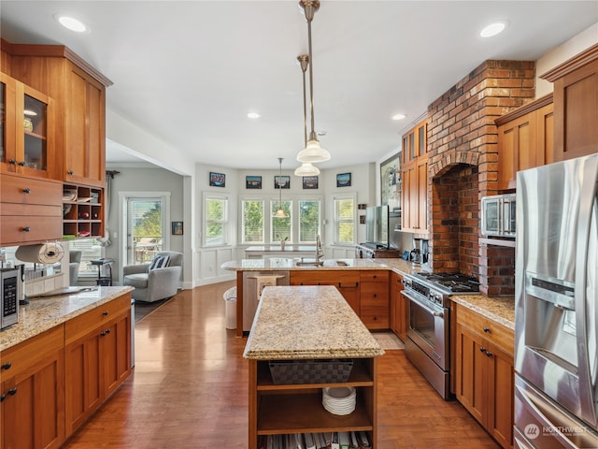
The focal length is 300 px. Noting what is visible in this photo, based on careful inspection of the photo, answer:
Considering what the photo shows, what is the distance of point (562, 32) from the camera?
2002 millimetres

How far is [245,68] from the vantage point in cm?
252

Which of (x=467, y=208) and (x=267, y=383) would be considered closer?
(x=267, y=383)

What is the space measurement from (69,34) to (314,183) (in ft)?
19.2

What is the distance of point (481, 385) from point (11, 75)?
399 centimetres

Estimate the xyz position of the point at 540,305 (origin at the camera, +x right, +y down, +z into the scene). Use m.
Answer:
(1.17, 0.39, 1.43)

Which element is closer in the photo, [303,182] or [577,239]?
[577,239]

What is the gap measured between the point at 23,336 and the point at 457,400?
300 centimetres

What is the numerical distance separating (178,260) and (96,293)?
12.0 feet

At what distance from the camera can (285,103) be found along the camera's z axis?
10.7 feet

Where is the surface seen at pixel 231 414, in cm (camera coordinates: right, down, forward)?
(-52, 146, 227)

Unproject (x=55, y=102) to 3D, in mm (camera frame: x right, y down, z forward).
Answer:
(-1776, -890, 2156)

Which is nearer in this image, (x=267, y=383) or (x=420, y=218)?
(x=267, y=383)

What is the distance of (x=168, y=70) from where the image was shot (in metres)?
2.54

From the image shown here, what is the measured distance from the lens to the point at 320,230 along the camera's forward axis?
299 inches

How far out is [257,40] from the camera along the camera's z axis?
6.96ft

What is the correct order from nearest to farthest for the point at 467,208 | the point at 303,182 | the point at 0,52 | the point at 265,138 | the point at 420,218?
the point at 0,52 < the point at 467,208 < the point at 420,218 < the point at 265,138 < the point at 303,182

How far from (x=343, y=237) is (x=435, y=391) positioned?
4740mm

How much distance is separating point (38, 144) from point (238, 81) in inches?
64.3

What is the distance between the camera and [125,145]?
3.82 metres

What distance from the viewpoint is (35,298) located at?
225 centimetres

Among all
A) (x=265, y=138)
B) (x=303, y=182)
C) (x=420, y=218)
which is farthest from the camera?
(x=303, y=182)

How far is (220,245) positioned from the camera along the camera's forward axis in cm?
718
